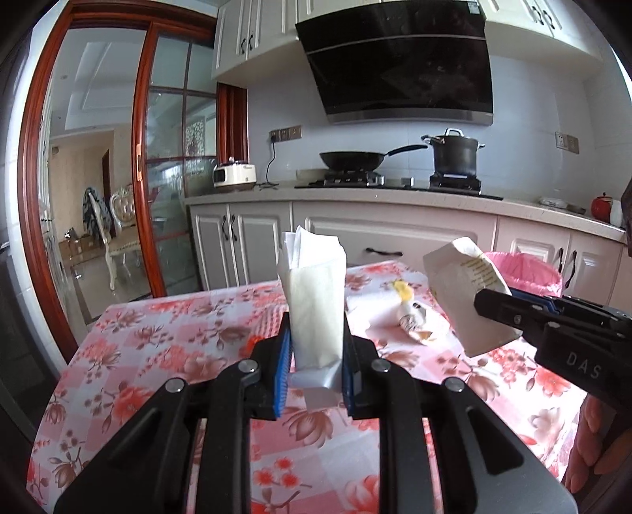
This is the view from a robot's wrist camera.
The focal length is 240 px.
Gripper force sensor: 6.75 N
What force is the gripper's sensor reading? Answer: 6.75 N
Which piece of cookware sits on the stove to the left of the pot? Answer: A black frying pan sits to the left of the pot.
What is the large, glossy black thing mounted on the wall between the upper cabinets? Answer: It is a range hood.
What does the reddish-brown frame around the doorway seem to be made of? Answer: Wood
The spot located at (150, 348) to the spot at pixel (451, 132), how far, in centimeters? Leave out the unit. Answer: 117.1
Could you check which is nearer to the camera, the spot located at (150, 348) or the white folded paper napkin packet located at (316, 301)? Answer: white folded paper napkin packet
